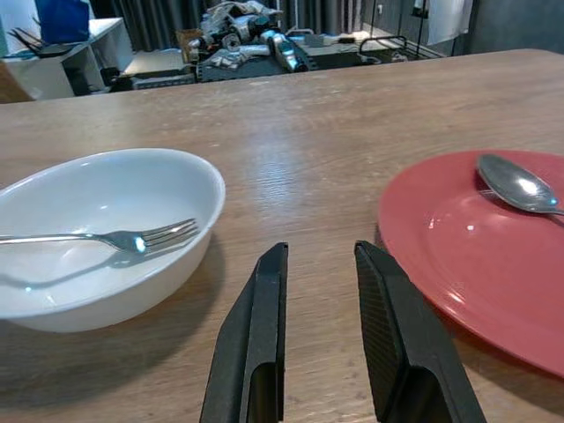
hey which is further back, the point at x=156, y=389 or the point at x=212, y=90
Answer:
The point at x=212, y=90 is the more distant one.
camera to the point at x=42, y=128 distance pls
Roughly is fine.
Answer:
I'd say 0.46 m.
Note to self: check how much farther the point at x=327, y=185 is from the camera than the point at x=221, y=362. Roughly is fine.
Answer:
0.24 m farther.
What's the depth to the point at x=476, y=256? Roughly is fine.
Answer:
It's about 0.22 m away.
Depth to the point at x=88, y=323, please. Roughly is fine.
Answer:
Around 0.16 m.
